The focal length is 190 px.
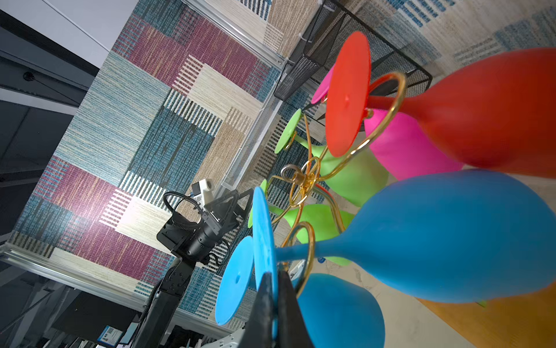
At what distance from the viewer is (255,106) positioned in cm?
79.8

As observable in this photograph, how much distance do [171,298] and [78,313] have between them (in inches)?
24.77

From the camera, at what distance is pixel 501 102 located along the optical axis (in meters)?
0.119

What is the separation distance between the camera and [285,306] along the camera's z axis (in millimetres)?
70

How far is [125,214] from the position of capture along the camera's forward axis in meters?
0.734

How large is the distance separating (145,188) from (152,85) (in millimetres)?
358

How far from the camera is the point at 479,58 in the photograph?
394 mm

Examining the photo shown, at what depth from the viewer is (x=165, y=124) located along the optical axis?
735 mm

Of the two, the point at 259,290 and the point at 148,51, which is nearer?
the point at 259,290

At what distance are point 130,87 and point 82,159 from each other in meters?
0.292

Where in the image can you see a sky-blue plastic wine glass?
(451, 235)

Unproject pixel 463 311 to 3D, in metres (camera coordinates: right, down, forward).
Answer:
(0.268, 0.186, 0.278)

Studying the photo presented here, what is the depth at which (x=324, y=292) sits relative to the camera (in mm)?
204

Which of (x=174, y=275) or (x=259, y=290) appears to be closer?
(x=259, y=290)

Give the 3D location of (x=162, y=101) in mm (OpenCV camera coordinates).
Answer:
(-418, -244, 727)

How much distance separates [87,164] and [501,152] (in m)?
0.992

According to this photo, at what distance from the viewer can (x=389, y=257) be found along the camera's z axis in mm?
109

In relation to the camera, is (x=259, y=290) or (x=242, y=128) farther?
(x=242, y=128)
